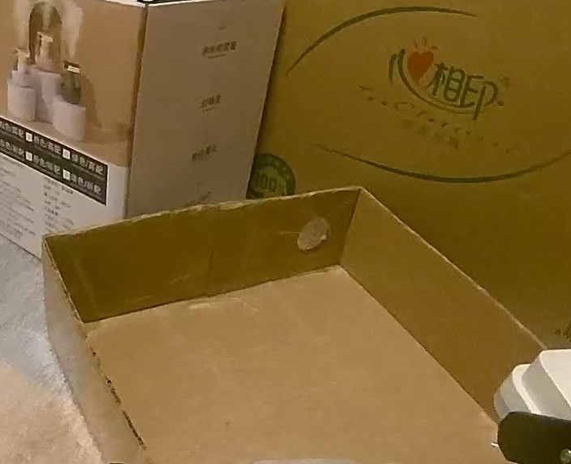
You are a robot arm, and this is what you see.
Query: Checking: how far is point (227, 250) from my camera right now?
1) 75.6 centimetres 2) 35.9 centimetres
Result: 2
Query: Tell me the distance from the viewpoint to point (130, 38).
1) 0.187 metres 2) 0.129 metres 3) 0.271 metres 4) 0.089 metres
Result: 3
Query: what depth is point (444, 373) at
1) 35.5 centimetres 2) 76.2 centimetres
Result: 1
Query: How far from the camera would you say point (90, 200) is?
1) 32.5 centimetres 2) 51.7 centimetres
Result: 1
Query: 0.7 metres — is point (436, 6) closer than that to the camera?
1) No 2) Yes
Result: 2
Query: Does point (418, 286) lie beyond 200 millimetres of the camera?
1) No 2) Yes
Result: 2
